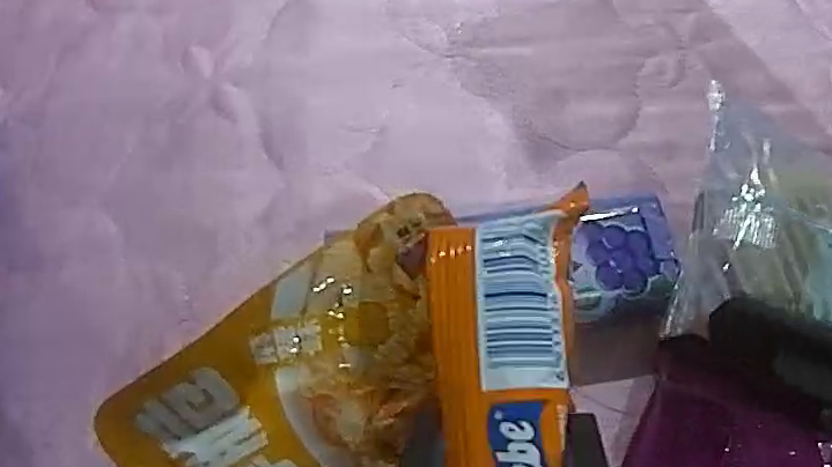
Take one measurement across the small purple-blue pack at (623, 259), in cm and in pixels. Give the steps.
Actual size ≈ 2.7 cm
Endpoints: (617, 197), (629, 315)
Size in the image = sqrt((629 - 617)^2 + (315 - 197)^2) = 119 px
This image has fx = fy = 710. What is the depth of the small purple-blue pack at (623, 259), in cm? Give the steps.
Depth = focal length * actual size / size in the image = 710 * 2.7 / 119 = 16.1 cm
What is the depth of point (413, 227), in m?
0.14
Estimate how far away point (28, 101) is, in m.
0.18
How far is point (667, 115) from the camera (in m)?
0.20
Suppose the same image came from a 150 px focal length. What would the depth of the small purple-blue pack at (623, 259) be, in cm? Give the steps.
Depth = focal length * actual size / size in the image = 150 * 2.7 / 119 = 3.4 cm
